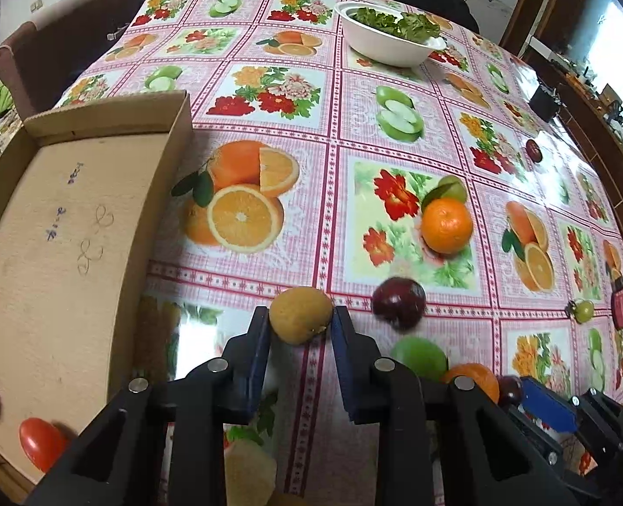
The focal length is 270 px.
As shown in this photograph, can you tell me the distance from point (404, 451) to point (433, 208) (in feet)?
0.44

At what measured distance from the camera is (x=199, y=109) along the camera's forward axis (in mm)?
192

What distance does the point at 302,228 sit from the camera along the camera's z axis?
6.18 inches

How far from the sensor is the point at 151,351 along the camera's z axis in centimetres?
11.4

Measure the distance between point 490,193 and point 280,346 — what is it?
0.696 ft

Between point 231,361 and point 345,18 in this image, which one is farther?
point 345,18

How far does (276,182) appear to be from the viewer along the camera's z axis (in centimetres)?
16.8

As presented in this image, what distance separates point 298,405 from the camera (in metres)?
0.12

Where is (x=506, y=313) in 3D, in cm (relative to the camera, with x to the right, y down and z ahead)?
(13.8, 4.3, 15.0)

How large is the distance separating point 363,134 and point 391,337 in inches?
6.09

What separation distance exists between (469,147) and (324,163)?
15.9 cm

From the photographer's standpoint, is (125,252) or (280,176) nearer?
(125,252)

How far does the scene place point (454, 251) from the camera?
0.15 m

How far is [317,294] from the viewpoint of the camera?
11.7 cm

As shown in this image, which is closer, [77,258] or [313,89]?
[77,258]

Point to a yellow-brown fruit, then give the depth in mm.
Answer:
(298, 323), 109 mm

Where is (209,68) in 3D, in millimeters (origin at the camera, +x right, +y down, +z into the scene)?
(-107, -198, 222)

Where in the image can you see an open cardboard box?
[53,220]

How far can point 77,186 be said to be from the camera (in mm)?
140
